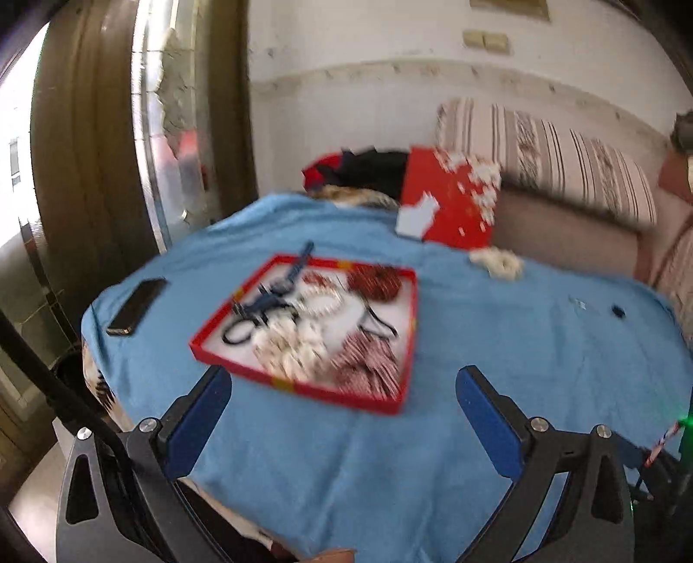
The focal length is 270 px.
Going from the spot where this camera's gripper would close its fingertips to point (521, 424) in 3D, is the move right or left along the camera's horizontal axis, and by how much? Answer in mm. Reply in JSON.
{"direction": "right", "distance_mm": 55}

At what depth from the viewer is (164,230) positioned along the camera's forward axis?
2.797 feet

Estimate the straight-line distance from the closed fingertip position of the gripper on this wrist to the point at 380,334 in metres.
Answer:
0.183

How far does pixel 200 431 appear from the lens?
0.241 feet

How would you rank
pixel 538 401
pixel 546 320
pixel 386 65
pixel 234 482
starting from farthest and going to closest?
pixel 386 65, pixel 546 320, pixel 538 401, pixel 234 482

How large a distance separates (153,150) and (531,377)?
121.5 cm

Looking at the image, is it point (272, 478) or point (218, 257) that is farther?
point (218, 257)

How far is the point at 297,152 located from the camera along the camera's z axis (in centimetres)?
111.9

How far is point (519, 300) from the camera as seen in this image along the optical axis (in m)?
0.414

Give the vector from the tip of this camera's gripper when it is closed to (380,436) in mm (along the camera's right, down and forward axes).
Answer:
(35, 108, 99)

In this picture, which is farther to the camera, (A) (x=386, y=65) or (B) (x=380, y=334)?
(A) (x=386, y=65)

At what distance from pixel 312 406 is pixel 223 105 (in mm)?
1227

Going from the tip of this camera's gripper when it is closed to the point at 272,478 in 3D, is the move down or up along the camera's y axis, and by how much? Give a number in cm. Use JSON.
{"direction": "down", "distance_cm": 13.6}

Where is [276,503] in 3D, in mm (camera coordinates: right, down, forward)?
(-60, 187, 172)

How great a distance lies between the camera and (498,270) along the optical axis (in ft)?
1.551

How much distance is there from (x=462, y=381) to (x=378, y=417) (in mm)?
173

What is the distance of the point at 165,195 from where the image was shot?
81.1 centimetres

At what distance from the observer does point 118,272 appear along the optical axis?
2.259 feet

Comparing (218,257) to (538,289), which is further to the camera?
(218,257)

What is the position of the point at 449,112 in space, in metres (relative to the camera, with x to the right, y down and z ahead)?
(0.306, -0.516, 0.605)

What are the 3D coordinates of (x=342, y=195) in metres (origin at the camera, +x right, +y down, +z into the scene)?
(-0.006, -0.301, 0.809)

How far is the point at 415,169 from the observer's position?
0.591 meters

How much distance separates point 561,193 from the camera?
18.72 inches

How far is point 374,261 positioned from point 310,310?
19.3cm

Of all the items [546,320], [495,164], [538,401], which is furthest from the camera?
[495,164]

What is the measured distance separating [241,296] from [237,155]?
38.36 inches

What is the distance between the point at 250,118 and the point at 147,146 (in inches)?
20.74
